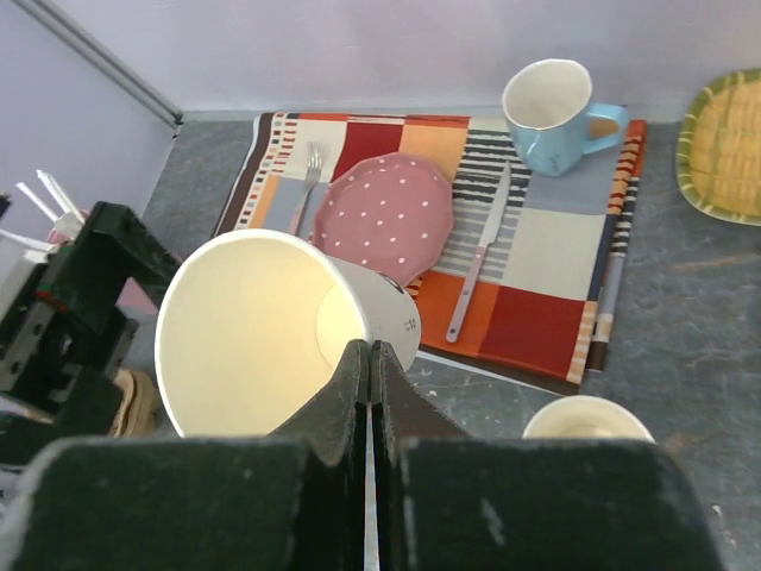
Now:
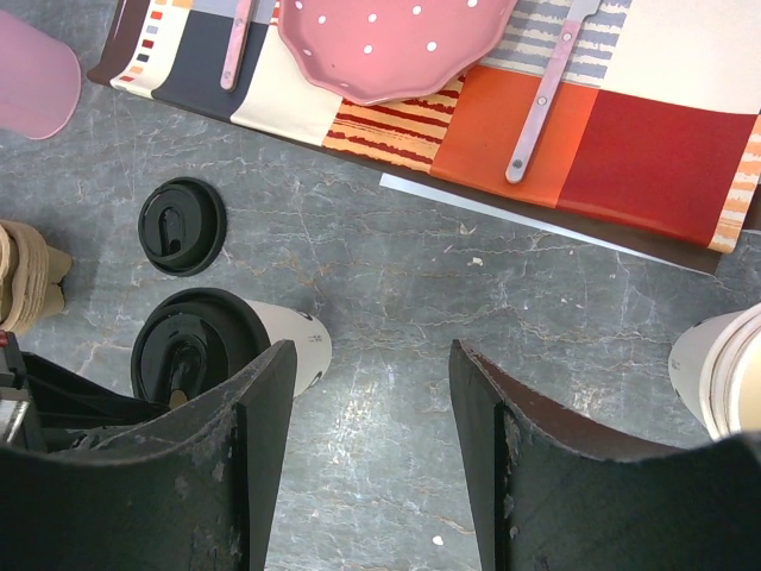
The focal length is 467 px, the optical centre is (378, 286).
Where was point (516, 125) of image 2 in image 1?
[453, 306]
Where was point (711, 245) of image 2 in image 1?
[568, 379]
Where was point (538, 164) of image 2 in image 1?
[465, 331]
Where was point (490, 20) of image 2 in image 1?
[434, 246]
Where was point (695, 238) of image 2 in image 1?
[557, 374]
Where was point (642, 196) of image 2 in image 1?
[528, 349]
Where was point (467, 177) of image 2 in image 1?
[424, 339]
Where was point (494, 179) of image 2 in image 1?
[439, 340]
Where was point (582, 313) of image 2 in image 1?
[499, 426]
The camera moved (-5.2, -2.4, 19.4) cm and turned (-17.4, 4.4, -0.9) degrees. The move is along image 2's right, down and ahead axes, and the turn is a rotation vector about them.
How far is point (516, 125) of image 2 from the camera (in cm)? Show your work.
In image 1: (453, 306)
Lens distortion: small
Corrected for the turn = (453, 306) rotated by (17.4, -4.4, 0.9) degrees = (419, 163)
Disparity in x = 419 - 516 = -97 px
Pixels from centre = 419 - 378 = 41 px
Depth = (focal length * move right - pixels from centre * move ahead) / disparity = (467 * (-5.2) - 41 * 19.4) / (-97) = (-2428.4 - 795.4) / (-97) = -3223.8 / (-97) = 33.2 cm
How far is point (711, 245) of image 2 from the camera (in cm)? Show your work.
In image 1: (568, 379)
Lens distortion: small
Corrected for the turn = (568, 379) rotated by (17.4, -4.4, 0.9) degrees = (525, 238)
Disparity in x = 525 - 711 = -186 px
Pixels from centre = 525 - 378 = 147 px
Depth = (focal length * move right - pixels from centre * move ahead) / disparity = (467 * (-5.2) - 147 * 19.4) / (-186) = (-2428.4 - 2851.8) / (-186) = -5280.2 / (-186) = 28.4 cm
